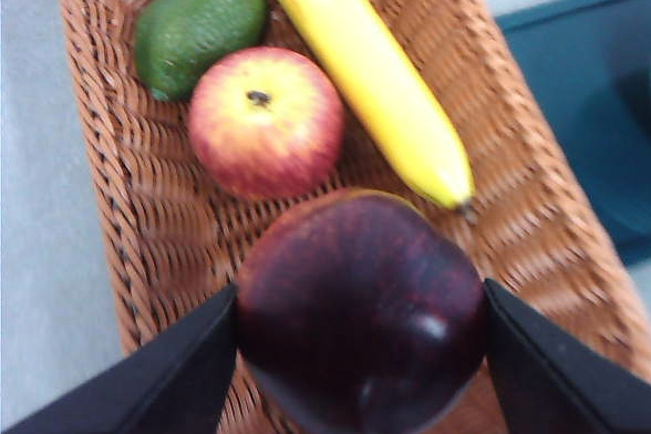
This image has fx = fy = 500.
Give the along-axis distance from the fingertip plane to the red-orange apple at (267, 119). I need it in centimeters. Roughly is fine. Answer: approx. 10 centimeters
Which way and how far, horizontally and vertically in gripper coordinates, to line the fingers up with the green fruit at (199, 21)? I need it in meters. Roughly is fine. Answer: left by 0.08 meters / up by 0.06 meters
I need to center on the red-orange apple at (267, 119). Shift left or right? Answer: left
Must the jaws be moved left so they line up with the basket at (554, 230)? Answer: nope
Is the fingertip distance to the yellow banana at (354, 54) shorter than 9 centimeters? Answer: nope
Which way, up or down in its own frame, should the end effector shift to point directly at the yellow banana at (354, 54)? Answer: up
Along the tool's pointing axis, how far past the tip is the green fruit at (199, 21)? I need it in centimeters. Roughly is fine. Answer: approx. 15 centimeters
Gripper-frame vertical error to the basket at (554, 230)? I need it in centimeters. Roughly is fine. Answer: down by 3 centimeters
